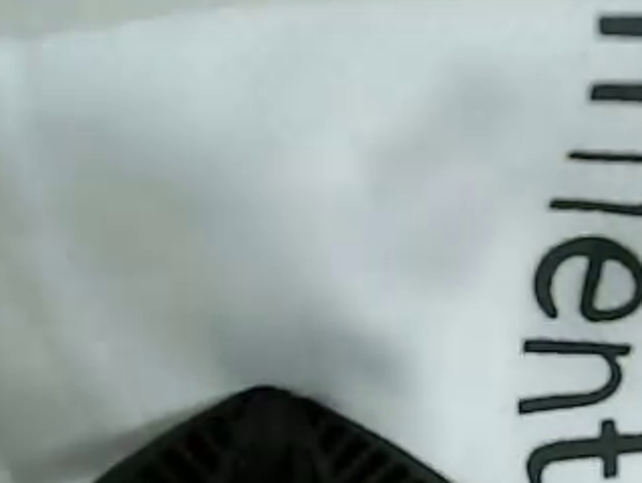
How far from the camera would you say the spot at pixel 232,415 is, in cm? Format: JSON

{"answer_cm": 13.9}

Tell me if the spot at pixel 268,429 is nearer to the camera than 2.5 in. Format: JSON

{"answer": false}

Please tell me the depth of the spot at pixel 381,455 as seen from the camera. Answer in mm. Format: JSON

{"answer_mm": 126}

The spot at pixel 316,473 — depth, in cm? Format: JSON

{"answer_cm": 12.6}

